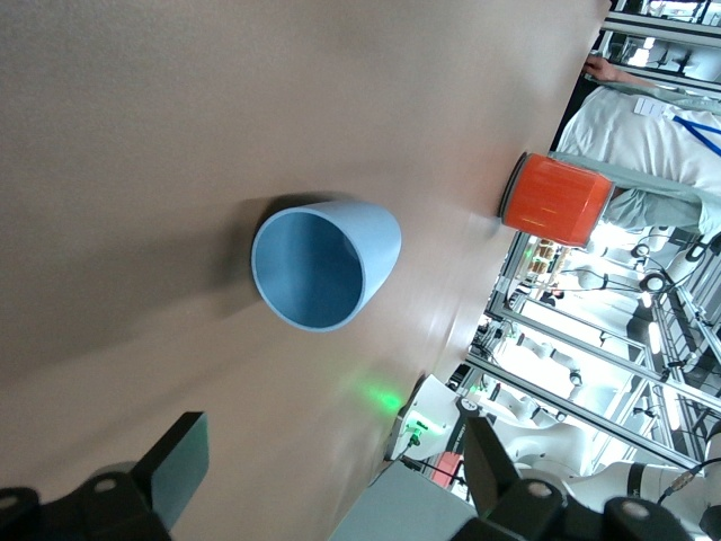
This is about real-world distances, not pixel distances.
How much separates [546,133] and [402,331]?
0.872 meters

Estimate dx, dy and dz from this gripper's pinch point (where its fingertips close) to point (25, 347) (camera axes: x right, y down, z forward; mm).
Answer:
(-126, -33, 9)

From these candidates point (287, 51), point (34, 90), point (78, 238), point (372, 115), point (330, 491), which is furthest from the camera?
point (330, 491)

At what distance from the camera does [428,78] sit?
0.404 metres

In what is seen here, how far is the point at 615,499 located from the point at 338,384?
0.434m

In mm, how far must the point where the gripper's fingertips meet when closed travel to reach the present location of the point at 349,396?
426

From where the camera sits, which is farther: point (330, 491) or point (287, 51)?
point (330, 491)

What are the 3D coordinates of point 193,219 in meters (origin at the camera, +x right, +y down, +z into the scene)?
(-0.088, -0.029, 0.225)

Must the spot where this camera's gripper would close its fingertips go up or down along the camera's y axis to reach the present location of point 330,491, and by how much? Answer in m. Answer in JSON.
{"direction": "down", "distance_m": 0.281}

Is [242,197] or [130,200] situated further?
[242,197]

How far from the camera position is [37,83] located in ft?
0.470

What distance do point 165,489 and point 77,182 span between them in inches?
4.69

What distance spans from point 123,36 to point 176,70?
0.084 ft

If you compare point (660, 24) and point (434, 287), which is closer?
point (434, 287)

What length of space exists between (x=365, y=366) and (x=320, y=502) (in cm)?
24.2

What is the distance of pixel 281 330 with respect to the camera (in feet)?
1.145

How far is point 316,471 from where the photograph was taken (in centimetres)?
57.9

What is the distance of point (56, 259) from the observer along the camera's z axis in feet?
0.562

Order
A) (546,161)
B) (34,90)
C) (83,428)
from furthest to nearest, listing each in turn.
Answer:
1. (546,161)
2. (83,428)
3. (34,90)

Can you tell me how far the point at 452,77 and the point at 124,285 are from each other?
385mm

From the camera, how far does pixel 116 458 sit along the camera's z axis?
24.3 cm

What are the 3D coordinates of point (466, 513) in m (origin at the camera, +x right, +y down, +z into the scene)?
(0.240, 0.555, 1.011)

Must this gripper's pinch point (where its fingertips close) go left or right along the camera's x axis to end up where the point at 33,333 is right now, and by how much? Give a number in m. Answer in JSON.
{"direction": "left", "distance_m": 0.123}

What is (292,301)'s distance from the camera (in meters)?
0.301

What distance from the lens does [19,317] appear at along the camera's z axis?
0.167 metres

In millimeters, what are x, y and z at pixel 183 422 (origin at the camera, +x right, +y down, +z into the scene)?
(-59, 48, 142)

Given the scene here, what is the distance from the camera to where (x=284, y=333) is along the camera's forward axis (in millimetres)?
356
